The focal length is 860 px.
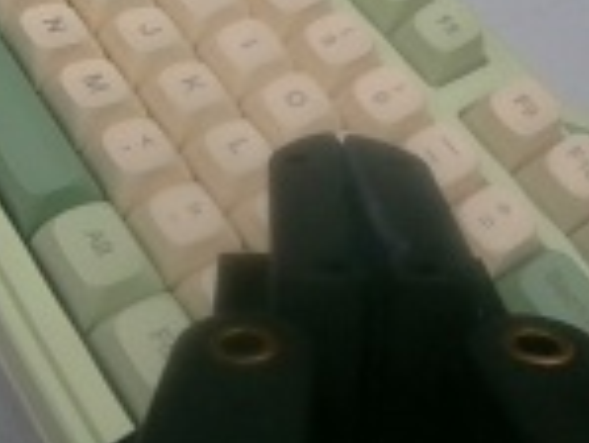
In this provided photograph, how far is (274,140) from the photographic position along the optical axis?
0.624 ft

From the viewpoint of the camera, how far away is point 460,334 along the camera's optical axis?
0.265ft

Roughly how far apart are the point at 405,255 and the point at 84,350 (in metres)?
0.090

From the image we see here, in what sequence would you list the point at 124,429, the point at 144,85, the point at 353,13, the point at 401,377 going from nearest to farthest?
the point at 401,377, the point at 124,429, the point at 144,85, the point at 353,13

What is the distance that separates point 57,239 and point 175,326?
0.093ft

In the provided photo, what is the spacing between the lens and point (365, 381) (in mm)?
84

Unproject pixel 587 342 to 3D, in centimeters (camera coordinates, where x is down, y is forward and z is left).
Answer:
(1.1, 7.6, -2.6)

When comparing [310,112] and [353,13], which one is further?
[353,13]

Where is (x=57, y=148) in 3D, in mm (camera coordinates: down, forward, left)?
(-15, 173, 48)

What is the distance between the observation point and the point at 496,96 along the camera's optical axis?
0.658 feet

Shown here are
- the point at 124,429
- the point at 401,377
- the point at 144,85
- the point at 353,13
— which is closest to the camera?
the point at 401,377

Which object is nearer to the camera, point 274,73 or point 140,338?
point 140,338

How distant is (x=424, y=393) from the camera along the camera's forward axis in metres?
0.082

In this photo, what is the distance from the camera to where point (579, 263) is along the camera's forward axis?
0.188m

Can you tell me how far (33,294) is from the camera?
0.161 meters

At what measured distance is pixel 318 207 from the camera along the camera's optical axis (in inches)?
3.70

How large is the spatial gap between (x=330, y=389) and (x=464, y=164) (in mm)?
114

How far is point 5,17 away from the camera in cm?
19.2

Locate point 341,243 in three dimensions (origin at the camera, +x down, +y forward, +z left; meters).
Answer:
(0.002, 0.088, -0.005)

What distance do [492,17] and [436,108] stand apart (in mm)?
88

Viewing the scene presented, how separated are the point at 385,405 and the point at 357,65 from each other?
130 millimetres

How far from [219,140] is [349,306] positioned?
10.5 centimetres

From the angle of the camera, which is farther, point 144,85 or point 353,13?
point 353,13
